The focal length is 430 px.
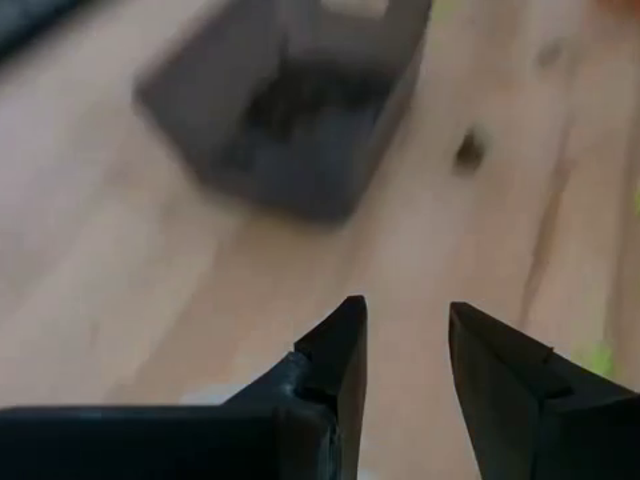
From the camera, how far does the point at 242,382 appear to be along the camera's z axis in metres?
0.240

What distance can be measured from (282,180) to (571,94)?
0.853 feet

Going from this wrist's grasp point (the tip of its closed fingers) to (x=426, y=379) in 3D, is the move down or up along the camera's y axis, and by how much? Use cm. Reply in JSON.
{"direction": "down", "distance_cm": 5.5}

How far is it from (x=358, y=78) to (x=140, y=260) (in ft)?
0.711

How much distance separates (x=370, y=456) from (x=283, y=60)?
32.8 cm

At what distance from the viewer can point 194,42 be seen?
291 millimetres

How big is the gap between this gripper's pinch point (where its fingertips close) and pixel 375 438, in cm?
13.4

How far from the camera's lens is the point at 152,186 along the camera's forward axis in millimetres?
330

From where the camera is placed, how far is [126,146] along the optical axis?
35.7cm

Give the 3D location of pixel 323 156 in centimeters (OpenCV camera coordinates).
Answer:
(0.3, -6.3, 32.8)

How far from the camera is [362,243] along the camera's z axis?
0.923 feet

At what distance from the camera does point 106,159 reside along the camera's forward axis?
1.149 ft

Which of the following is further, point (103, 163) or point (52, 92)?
point (52, 92)

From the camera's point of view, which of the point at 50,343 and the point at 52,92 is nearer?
the point at 50,343

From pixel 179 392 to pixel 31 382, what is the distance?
8.5 cm

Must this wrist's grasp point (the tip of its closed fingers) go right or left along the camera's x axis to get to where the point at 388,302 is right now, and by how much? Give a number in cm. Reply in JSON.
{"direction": "right", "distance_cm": 2.1}

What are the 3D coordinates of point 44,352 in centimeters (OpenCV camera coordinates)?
(-15.8, 6.5, 26.3)

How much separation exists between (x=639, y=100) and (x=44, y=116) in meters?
0.496

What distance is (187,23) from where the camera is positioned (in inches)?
17.73

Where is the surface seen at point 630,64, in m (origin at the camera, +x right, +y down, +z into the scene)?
(0.272, -0.154, 0.353)

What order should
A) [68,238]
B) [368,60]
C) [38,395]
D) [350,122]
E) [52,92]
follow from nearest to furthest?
[38,395]
[68,238]
[350,122]
[368,60]
[52,92]

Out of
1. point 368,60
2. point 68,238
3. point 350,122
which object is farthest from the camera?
point 368,60

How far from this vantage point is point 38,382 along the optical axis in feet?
0.830

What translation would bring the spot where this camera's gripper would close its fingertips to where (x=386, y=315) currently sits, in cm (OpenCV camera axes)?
(1.9, 2.4, 14.3)

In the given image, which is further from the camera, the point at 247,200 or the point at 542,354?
the point at 247,200

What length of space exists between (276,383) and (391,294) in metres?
0.202

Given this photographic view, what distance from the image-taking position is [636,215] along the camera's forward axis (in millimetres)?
269
